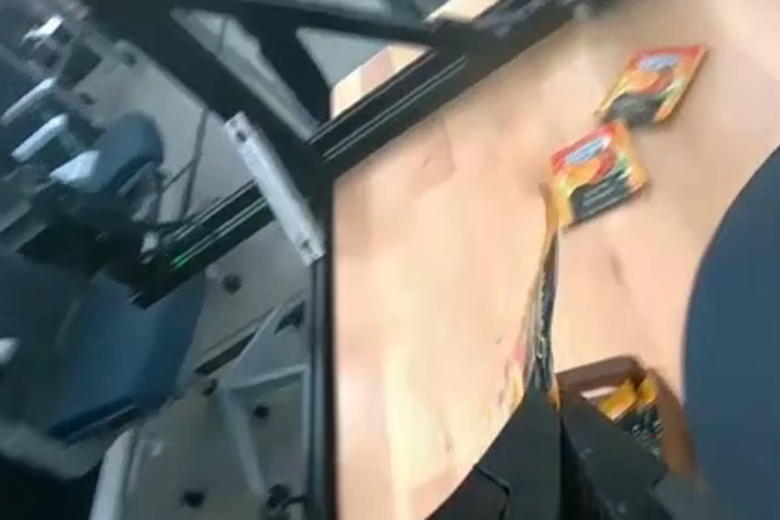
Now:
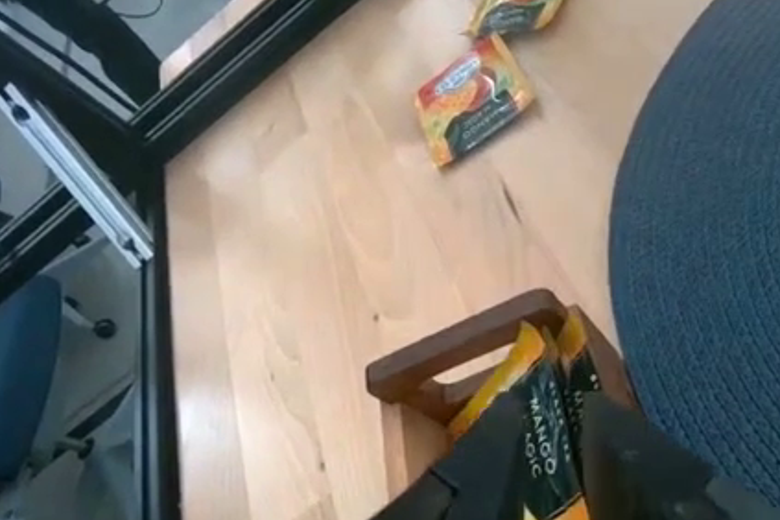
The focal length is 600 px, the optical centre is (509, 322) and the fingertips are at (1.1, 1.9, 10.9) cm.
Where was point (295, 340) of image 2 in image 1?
[433, 348]
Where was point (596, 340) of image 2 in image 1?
[663, 395]
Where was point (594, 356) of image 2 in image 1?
[659, 408]
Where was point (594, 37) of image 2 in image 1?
[703, 136]
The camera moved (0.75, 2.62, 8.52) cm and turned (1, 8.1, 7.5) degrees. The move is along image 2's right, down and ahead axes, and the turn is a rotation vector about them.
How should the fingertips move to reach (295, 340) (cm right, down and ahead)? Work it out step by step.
Same point in image 1: (433, 348)
Lens distortion: small
Without the rotation = (433, 348) rotated by (-1, -8.1, -7.5) degrees = (350, 375)
Parallax in x = 350 - 295 = 55 px
Pixels from centre = 350 - 509 = -159 px
Depth = (focal length * move right - pixels from centre * move ahead) / parallax = (600 * 0.75 - (-159) * 8.52) / 55 = (450 - (-1354.68)) / 55 = 1804.68 / 55 = 32.8 cm
Right of the camera = (x - centre x) * depth / focal length = (295 - 509) * 32.8 / 600 = -11.7 cm
Down from the camera = (y - centre y) * depth / focal length = (340 - 322) * 32.8 / 600 = 1.0 cm
From the fingertips = (right, down, depth) - fingertips = (-11.7, 1.0, 32.8) - (1.1, 1.9, 10.9) = (-12.8, -0.9, 21.9) cm
Between the fingers? no
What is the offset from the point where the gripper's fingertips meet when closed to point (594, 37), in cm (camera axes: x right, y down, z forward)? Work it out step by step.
Same point in image 1: (703, 136)
Lens distortion: small
Without the rotation = (703, 136) rotated by (-1, -8.1, -7.5) degrees = (588, 136)
Parallax in y = 136 - 37 = 99 px
Pixels from centre = 136 - 322 = -186 px
Depth = (focal length * move down - pixels from centre * move ahead) / parallax = (600 * 2.62 - (-186) * 8.52) / 99 = (1572 - (-1584.72)) / 99 = 3156.72 / 99 = 31.9 cm
Right of the camera = (x - centre x) * depth / focal length = (594 - 509) * 31.9 / 600 = 4.5 cm
Down from the camera = (y - centre y) * depth / focal length = (37 - 322) * 31.9 / 600 = -15.2 cm
From the fingertips = (right, down, depth) - fingertips = (4.5, -15.2, 31.9) - (1.1, 1.9, 10.9) = (3.4, -17.1, 21.0) cm
Between the fingers? no
